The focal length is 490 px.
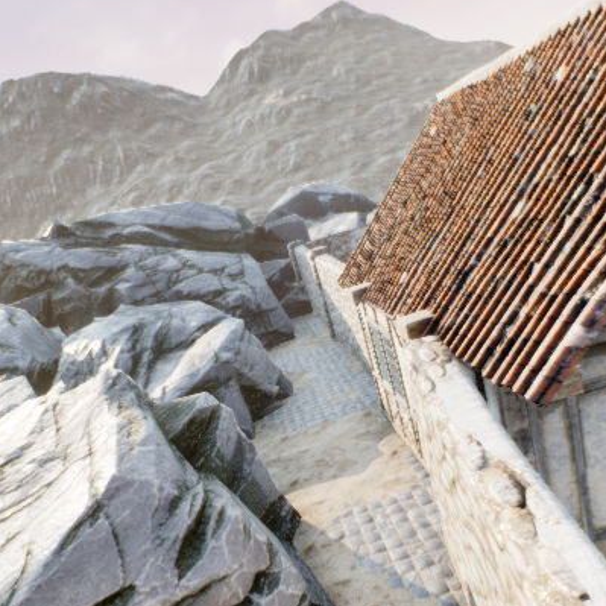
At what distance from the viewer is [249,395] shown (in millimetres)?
12515

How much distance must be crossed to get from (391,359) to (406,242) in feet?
6.60

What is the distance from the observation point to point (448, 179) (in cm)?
832

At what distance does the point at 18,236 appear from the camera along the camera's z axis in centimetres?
7522

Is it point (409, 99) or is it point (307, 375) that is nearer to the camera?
point (307, 375)

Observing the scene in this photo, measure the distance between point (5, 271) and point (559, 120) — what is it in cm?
2030

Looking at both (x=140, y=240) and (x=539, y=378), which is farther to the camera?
(x=140, y=240)

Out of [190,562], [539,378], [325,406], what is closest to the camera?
[539,378]

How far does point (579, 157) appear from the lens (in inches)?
209

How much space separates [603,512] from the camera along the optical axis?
5402mm

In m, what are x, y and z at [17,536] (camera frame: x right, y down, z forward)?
(-3.03, 2.47, 4.53)

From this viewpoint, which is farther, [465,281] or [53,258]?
[53,258]

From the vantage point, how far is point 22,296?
19397 millimetres

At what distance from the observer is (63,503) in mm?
4667

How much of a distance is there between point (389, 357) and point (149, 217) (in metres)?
17.9

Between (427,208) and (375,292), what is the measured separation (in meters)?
1.54

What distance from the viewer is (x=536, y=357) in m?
4.23

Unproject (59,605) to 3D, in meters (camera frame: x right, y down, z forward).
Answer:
(-2.12, 2.63, 3.69)

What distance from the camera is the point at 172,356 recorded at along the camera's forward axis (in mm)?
13270

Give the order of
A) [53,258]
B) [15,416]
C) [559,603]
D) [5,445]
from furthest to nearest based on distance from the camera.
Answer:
1. [53,258]
2. [15,416]
3. [5,445]
4. [559,603]

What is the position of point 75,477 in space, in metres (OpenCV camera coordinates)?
(-2.58, 1.97, 5.00)

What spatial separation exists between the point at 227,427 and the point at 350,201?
26.9 m

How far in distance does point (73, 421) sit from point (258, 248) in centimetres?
1887
